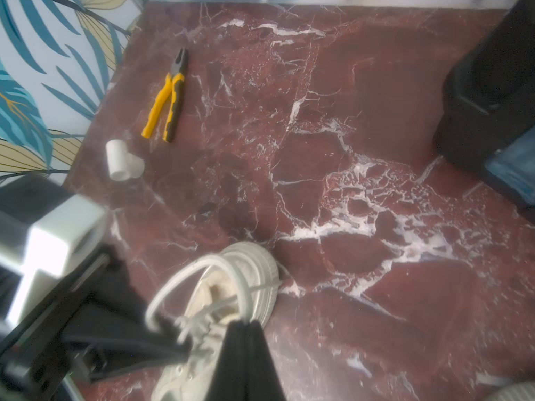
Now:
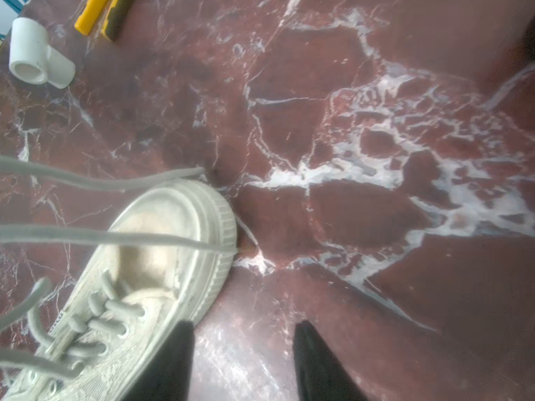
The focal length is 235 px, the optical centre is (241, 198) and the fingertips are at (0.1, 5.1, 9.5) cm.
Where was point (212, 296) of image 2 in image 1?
[268, 314]
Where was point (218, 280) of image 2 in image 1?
[271, 303]
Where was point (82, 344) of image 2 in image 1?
[201, 350]
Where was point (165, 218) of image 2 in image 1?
[238, 272]
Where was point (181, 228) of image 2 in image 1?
[248, 277]
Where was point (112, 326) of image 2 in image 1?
[216, 338]
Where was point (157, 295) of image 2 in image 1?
[239, 317]
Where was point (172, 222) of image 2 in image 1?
[243, 274]
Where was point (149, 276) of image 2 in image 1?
[229, 306]
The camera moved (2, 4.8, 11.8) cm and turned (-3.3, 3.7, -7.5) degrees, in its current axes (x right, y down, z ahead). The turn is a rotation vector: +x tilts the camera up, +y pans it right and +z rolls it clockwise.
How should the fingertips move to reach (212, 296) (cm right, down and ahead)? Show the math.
In image 1: (268, 314)
Lens distortion: small, but non-square pixels can throw off triangulation
Depth by eye ≈ 17.6 cm
Right of the camera ≈ -2.2 cm
Down from the camera ≈ 6.9 cm
From the fingertips = (right, down, depth) - fingertips = (-2.2, 6.9, 17.6) - (0.1, 5.1, 9.5) = (-2.3, 1.8, 8.1) cm
Is that point where the fingertips would close? no
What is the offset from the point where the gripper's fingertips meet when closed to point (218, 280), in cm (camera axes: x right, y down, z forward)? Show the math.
In image 1: (271, 303)
Lens distortion: small
With the camera's turn undone = (271, 303) rotated by (3.3, -3.7, 7.5) degrees = (243, 289)
Shift in x = 243 - 218 = 25 px
Pixels from centre = 243 - 241 = 2 px
Depth = (focal length × move right - pixels from centre × move ahead) / shift = (235 × 2 - 2 × 11.8) / 25 = (470 - 23.6) / 25 = 446.4 / 25 = 17.9 cm
Right of the camera ≈ -1.7 cm
Down from the camera ≈ 5.8 cm
From the fingertips = (right, down, depth) - fingertips = (-1.7, 5.8, 17.9) - (0.1, 5.1, 9.5) = (-1.8, 0.7, 8.4) cm
Is that point where the fingertips would close? no
